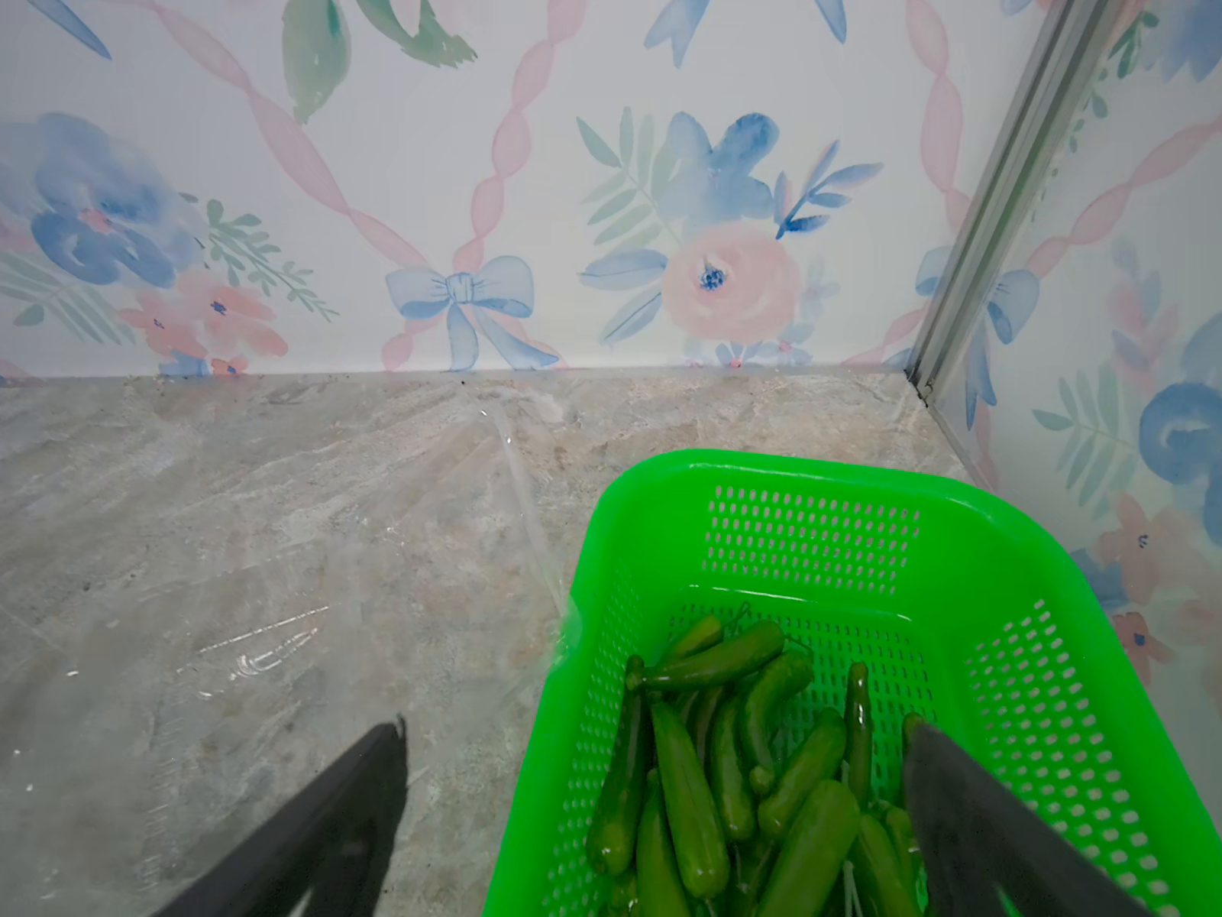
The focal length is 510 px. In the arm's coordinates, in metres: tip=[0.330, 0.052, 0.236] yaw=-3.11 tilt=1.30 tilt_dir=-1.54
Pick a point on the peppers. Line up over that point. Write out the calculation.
Peppers: pixel (684, 785)
Where the gripper would land: below the image
Gap right in the image ≈ 0.009 m
Gap up in the image ≈ 0.044 m
Image right, in the arm's axes = (cos(yaw), sin(yaw)) = (cos(-3.11), sin(-3.11)) = (-1.000, -0.032)
Image up, in the arm's axes = (-sin(yaw), cos(yaw)) = (0.032, -1.000)
Move = gap right · image right + gap up · image up = 0.009 · (-1.000, -0.032) + 0.044 · (0.032, -1.000) = (-0.008, -0.044) m
Goal = tip + move = (0.330, 0.052) + (-0.008, -0.044) = (0.322, 0.008) m
Length of the move = √((-0.008)² + (-0.044)²) = 0.045 m
Lined up before moving (within 0.02 m)? 0.045 ≥ 0.02, so no
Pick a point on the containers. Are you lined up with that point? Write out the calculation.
Containers: pixel (812, 597)
Where the gripper would land: below the image
Gap right in the image ≈ 0.104 m
Gap up in the image ≈ 0.177 m
Image right, in the arm's axes = (cos(yaw), sin(yaw)) = (cos(-3.11), sin(-3.11)) = (-1.000, -0.032)
Image up, in the arm's axes = (-sin(yaw), cos(yaw)) = (0.032, -1.000)
Move = gap right · image right + gap up · image up = 0.104 · (-1.000, -0.032) + 0.177 · (0.032, -1.000) = (-0.098, -0.180) m
Goal = tip + move = (0.330, 0.052) + (-0.098, -0.180) = (0.232, -0.128) m
Length of the move = √((-0.098)² + (-0.180)²) = 0.205 m
Lined up (within 0.02 m)? 0.205 ≥ 0.02, so no
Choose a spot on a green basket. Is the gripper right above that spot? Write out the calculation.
Green basket: pixel (758, 465)
Where the gripper would land: below the image
Gap right in the image ≈ 0.057 m
Gap up in the image ≈ 0.208 m
Image right, in the arm's axes = (cos(yaw), sin(yaw)) = (cos(-3.11), sin(-3.11)) = (-1.000, -0.032)
Image up, in the arm's axes = (-sin(yaw), cos(yaw)) = (0.032, -1.000)
Move = gap right · image right + gap up · image up = 0.057 · (-1.000, -0.032) + 0.208 · (0.032, -1.000) = (-0.050, -0.210) m
Goal = tip + move = (0.330, 0.052) + (-0.050, -0.210) = (0.280, -0.158) m
Length of the move = √((-0.050)² + (-0.210)²) = 0.216 m
Lined up (within 0.02 m)? 0.216 ≥ 0.02, so no
